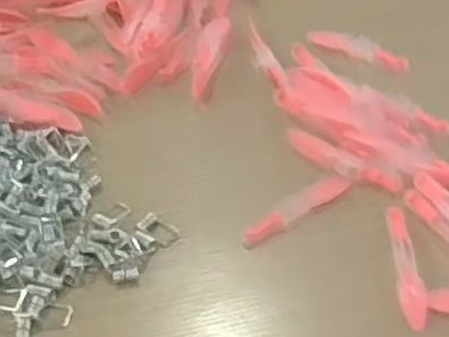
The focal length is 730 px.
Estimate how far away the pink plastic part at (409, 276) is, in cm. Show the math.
Edges: (390, 207), (421, 330)
Actual span ≈ 7.0 cm
Span in pixels = sqrt((421 - 390)^2 + (330 - 207)^2) = 127 px
Depth = focal length * actual span / span in pixels = 730 * 7.0 / 127 = 40.2 cm
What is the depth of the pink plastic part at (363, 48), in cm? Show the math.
Edges: (307, 32), (409, 64)
Actual span ≈ 7.7 cm
Span in pixels = sqrt((409 - 307)^2 + (64 - 32)^2) = 107 px
Depth = focal length * actual span / span in pixels = 730 * 7.7 / 107 = 52.5 cm
